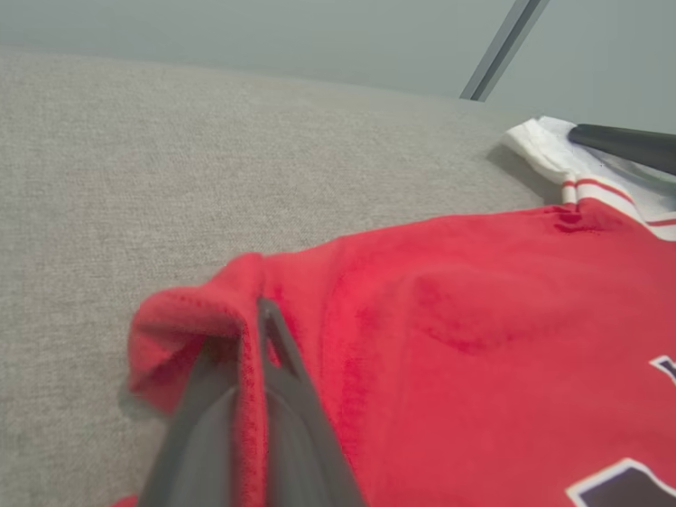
Pixel [68, 102] has a depth from the camera of 0.187 m.
Pixel [105, 110] has a depth from the camera of 0.191 m.
Pixel [672, 207] has a depth from the camera of 0.286 m.
